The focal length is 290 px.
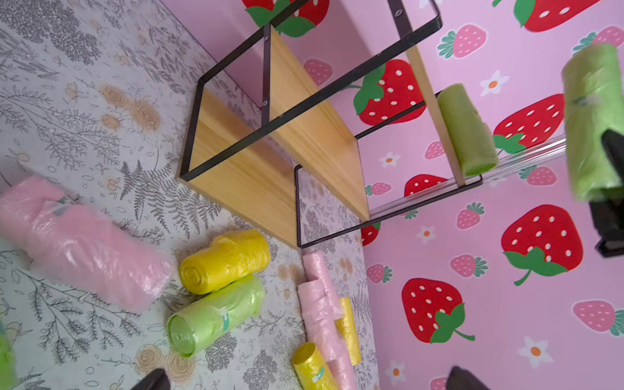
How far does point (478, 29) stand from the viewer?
1.955 ft

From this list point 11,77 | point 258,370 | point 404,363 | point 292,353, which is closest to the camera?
point 11,77

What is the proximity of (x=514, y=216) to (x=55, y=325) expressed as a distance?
3.108ft

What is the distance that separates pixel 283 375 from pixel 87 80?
18.56 inches

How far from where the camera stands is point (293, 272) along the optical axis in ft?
1.888

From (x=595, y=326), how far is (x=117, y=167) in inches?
36.20

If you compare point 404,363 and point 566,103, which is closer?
point 566,103

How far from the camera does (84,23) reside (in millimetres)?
394

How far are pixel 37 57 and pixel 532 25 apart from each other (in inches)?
31.21

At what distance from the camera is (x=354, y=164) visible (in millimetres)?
559

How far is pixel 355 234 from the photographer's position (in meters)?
0.912

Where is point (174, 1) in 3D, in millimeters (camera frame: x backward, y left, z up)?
(-556, 250, 328)

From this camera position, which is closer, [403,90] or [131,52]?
[131,52]

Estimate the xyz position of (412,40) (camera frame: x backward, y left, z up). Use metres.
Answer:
(-0.279, -0.093, 0.133)

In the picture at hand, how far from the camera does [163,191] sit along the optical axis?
15.75 inches

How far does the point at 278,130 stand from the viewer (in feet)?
1.142

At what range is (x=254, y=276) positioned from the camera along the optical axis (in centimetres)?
44.0

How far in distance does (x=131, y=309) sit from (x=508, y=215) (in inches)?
34.82

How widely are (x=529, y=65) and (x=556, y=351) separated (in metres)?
0.584

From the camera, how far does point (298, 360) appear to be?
0.477m

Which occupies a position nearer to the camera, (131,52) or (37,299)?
(37,299)

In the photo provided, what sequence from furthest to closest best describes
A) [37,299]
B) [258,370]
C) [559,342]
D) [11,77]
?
[559,342] → [258,370] → [11,77] → [37,299]

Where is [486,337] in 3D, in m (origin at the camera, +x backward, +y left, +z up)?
(-0.699, -0.430, -0.330)
